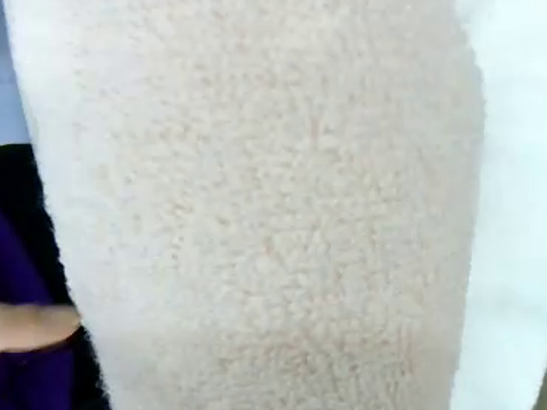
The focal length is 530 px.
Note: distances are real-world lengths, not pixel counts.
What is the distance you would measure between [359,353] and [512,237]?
0.293 ft

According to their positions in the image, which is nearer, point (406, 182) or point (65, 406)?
point (406, 182)

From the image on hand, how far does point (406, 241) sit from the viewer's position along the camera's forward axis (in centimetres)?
6.6

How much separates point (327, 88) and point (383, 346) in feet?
0.114

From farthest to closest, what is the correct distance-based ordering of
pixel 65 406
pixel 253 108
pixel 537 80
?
pixel 65 406, pixel 537 80, pixel 253 108

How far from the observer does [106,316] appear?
70 mm

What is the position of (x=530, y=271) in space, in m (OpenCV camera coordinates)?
(0.073, 0.018, 0.140)

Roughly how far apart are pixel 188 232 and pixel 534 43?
114mm

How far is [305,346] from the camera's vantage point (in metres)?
0.067

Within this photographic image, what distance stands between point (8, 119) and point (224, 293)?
1569 millimetres

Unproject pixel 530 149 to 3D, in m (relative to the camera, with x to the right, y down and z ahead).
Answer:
(0.070, -0.017, 0.134)

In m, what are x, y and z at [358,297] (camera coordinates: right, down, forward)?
(0.011, 0.012, 0.066)

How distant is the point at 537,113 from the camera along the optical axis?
0.132 meters

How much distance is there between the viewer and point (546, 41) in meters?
0.128

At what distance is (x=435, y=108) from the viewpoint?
0.209 ft

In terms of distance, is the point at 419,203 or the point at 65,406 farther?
the point at 65,406

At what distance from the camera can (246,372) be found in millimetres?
68

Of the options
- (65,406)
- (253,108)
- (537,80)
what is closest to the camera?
(253,108)

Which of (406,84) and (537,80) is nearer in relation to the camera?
(406,84)

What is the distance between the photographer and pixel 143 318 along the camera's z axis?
68 millimetres

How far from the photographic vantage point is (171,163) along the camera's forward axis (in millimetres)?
61
